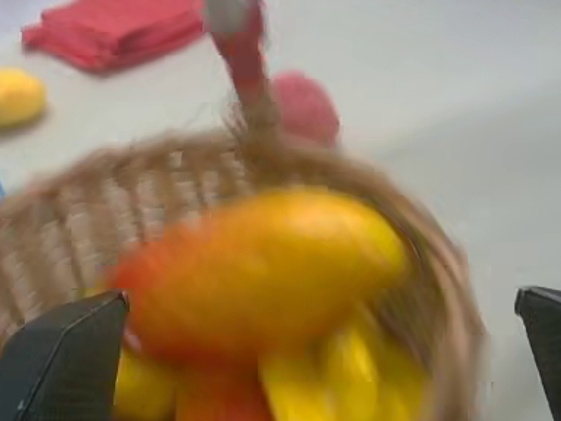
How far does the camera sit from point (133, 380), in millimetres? 227 mm
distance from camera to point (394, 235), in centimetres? 21.3 cm
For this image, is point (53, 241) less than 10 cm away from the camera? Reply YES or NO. NO
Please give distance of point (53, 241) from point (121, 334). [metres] 0.170 m
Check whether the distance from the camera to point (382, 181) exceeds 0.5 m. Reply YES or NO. NO
